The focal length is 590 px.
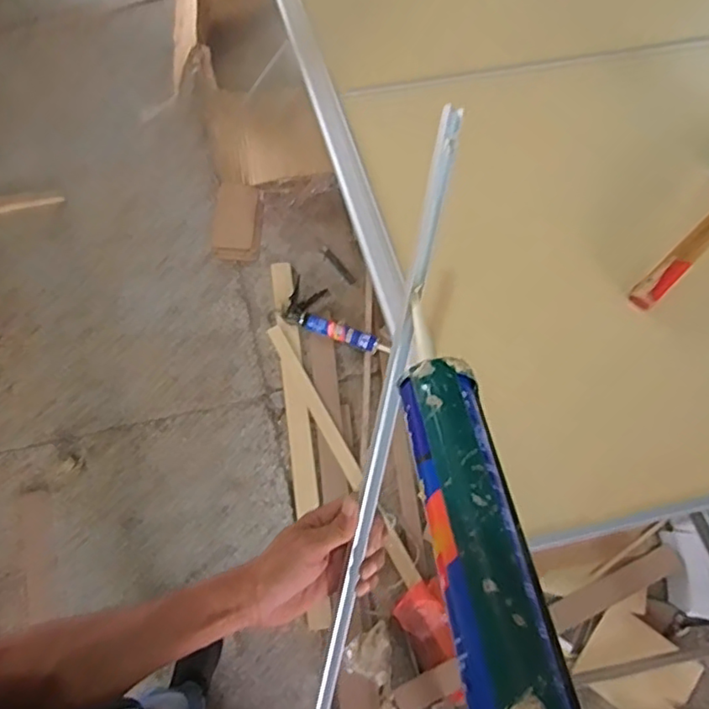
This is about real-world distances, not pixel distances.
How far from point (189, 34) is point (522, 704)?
2.047 metres

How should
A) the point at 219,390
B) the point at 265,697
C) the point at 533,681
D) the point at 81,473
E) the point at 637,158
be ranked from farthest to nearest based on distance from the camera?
1. the point at 219,390
2. the point at 81,473
3. the point at 265,697
4. the point at 637,158
5. the point at 533,681

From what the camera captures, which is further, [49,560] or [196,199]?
[196,199]

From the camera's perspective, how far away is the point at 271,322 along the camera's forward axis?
1.815m

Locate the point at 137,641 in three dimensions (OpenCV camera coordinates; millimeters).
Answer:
(-169, 222, 431)

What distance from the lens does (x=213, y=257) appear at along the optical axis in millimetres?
1888

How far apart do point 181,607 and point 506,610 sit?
0.900ft

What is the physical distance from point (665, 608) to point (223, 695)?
1.164 meters

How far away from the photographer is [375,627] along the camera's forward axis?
4.700 feet

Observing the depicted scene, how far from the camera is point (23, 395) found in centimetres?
163.2

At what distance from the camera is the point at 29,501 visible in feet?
4.948

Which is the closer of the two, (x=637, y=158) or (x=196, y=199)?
(x=637, y=158)

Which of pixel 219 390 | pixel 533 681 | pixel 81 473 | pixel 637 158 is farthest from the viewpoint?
pixel 219 390

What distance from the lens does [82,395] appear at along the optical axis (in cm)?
162.9

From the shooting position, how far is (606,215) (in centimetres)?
90.0

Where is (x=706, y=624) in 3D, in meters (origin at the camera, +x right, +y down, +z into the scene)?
(0.891, 0.696, 1.573)

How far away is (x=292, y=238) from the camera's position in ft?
6.518

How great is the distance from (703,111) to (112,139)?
1862 millimetres

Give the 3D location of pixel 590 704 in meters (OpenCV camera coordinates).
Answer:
(0.571, 0.865, 1.473)

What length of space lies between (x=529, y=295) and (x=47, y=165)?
1.869m

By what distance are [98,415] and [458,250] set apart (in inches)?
45.41

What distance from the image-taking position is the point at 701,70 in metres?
1.002

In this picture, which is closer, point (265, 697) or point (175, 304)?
point (265, 697)
